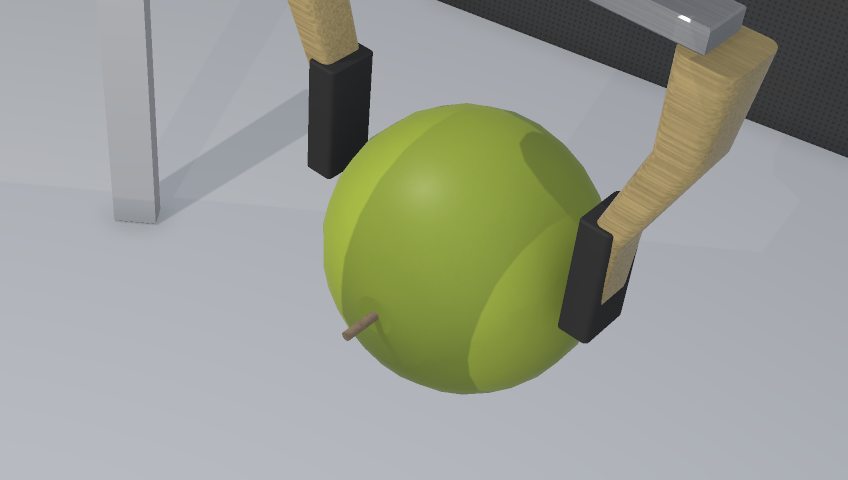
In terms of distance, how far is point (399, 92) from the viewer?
224.9cm

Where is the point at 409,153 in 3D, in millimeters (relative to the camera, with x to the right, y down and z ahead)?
(-3, -21, 302)

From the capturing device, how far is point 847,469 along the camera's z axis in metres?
1.666

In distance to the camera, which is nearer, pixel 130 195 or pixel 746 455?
pixel 746 455

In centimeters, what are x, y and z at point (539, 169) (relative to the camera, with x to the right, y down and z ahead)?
(2.8, -1.7, 30.0)

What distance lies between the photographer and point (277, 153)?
2.077m

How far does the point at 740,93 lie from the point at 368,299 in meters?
0.109

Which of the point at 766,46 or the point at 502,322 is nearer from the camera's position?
the point at 766,46

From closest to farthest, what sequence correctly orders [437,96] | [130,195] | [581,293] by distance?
[581,293] → [130,195] → [437,96]

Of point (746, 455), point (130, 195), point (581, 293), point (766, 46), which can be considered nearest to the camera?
point (766, 46)

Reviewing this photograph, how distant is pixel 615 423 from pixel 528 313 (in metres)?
1.430

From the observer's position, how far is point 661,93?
2330 mm

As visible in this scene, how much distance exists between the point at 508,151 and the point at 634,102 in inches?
80.45

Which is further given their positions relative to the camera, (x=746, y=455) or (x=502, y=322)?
(x=746, y=455)

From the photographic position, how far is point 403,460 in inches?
63.20

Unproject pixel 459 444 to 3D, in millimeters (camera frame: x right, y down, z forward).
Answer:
(46, 266, 1635)

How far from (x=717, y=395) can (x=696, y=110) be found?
1569 mm

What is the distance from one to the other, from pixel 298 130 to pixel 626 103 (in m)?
0.607

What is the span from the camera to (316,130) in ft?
1.068

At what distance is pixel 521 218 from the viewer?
0.293 m

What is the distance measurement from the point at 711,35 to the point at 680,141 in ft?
0.076

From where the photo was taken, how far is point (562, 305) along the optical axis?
0.293 metres

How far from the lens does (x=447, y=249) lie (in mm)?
291
